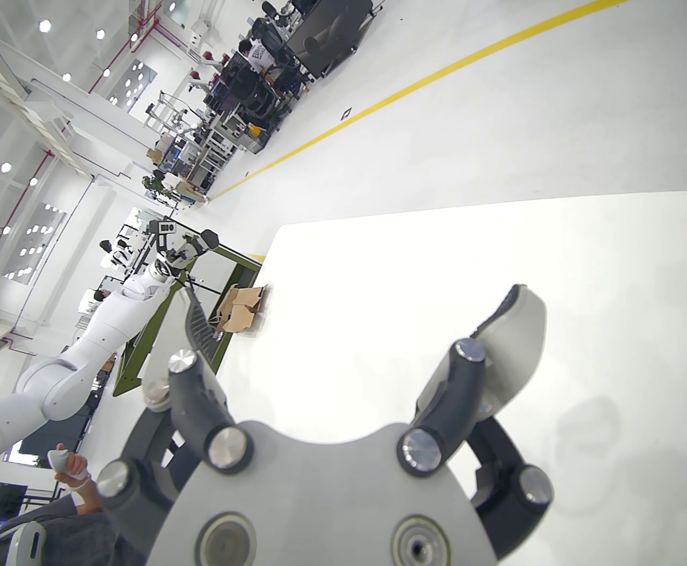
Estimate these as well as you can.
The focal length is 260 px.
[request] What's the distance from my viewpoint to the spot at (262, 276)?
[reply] around 82.2 centimeters
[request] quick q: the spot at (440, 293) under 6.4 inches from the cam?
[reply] no
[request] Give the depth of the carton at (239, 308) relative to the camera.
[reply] around 76.6 centimeters
